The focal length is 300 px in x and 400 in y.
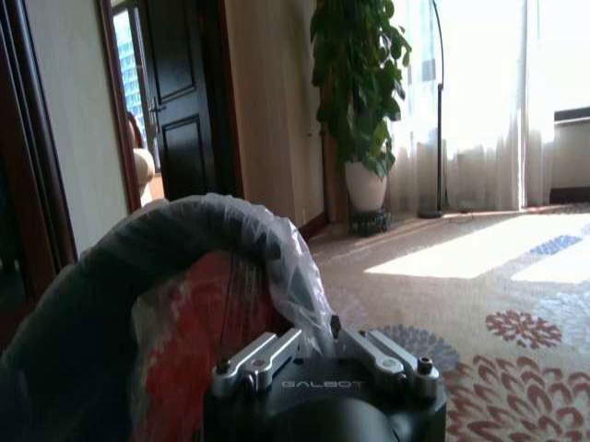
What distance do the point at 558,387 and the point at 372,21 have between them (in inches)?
71.95

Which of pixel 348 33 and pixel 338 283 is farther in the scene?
pixel 348 33

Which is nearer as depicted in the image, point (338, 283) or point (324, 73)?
point (338, 283)

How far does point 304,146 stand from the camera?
2.358 m

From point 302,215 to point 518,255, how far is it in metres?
1.378

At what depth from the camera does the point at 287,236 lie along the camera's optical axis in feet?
0.698

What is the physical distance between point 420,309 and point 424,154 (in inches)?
66.70

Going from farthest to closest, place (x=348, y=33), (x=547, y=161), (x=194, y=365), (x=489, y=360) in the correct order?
1. (x=547, y=161)
2. (x=348, y=33)
3. (x=489, y=360)
4. (x=194, y=365)

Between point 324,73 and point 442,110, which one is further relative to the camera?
point 442,110

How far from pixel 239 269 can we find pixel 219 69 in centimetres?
220.6

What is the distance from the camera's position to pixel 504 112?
90.67 inches

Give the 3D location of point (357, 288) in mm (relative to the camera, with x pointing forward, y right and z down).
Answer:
(1491, 297, 227)

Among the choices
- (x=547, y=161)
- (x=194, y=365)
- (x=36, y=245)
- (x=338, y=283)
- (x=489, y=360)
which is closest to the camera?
(x=194, y=365)

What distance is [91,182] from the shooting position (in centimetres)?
124.8

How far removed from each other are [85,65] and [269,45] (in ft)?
3.897

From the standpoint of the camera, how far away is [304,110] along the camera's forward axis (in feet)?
7.717

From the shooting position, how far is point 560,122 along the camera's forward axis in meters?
2.283

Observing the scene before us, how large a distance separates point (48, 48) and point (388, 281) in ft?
5.274

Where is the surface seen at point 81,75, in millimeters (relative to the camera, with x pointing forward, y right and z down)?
(1213, -880, -465)

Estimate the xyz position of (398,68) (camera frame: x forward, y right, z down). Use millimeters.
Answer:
(2231, 758, -894)

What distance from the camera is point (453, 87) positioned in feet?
8.061

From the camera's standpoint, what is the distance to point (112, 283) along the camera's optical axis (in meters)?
0.196

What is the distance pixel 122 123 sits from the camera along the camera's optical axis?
136.5cm
